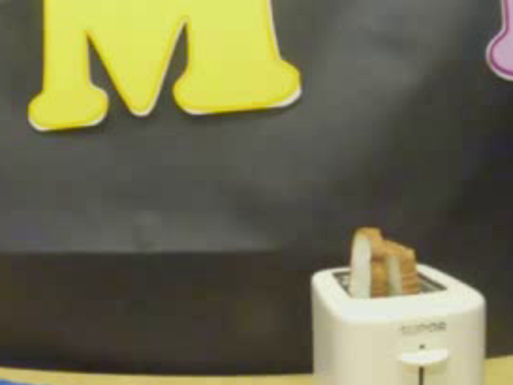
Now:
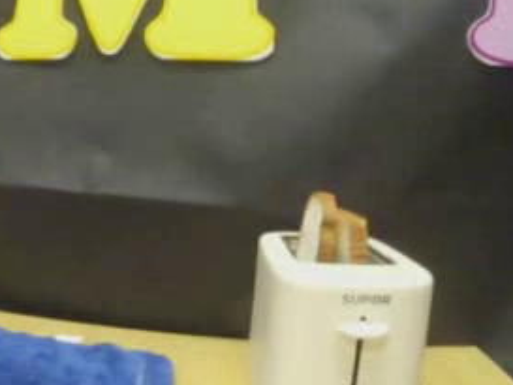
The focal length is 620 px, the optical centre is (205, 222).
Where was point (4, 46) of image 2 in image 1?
[38, 117]
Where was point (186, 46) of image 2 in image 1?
[216, 99]
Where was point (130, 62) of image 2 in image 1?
[163, 121]
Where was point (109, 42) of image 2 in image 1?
[140, 103]
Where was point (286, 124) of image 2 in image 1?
[322, 164]
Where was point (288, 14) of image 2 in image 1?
[309, 55]
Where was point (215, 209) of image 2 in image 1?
[264, 254]
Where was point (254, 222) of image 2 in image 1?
[305, 262]
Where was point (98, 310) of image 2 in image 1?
[166, 364]
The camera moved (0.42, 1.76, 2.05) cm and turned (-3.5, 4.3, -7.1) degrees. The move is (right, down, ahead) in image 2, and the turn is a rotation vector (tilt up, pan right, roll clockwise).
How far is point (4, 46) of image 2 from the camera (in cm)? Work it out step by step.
Match in image 1: (38, 117)
Lens distortion: too large to triangulate
Depth ≈ 72.8 cm
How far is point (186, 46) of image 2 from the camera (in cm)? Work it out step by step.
Match in image 1: (216, 99)
Lens distortion: too large to triangulate
Depth ≈ 66.8 cm
